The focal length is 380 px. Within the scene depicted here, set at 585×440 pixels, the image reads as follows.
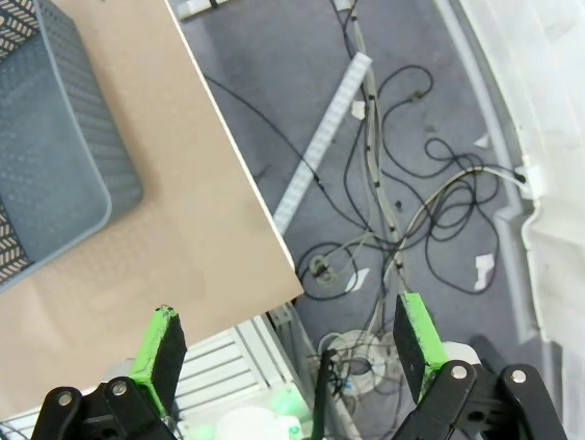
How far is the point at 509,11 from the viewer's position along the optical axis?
100.0 cm

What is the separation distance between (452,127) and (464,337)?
913 mm

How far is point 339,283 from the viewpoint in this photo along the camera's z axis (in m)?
1.414

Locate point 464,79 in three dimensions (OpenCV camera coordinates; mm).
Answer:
(696, -571, 1344)

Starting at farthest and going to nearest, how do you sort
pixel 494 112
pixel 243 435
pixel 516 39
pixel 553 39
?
pixel 494 112 → pixel 516 39 → pixel 553 39 → pixel 243 435

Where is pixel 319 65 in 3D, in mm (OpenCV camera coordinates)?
(97, -565, 1294)

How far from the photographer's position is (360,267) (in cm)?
141.2

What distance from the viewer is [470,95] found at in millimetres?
1355

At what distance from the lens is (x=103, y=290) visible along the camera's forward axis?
0.433 metres

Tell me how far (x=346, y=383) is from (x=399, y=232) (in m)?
0.662

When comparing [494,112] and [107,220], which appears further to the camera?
[494,112]

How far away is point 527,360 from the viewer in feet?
5.142

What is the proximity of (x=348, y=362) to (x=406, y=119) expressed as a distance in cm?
98.8

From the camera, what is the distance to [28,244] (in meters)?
0.416

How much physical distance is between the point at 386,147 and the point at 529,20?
2.336 feet

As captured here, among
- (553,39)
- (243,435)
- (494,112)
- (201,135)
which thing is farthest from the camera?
(494,112)

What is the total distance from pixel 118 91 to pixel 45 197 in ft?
0.542

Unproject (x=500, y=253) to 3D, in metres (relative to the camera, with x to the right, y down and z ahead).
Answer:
(0.906, 0.142, 1.467)

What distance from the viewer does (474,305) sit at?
4.883ft

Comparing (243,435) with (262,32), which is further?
(262,32)

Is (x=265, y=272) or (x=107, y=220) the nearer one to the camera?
(x=107, y=220)

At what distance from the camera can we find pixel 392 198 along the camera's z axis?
1.385 meters

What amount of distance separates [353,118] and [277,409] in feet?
3.399
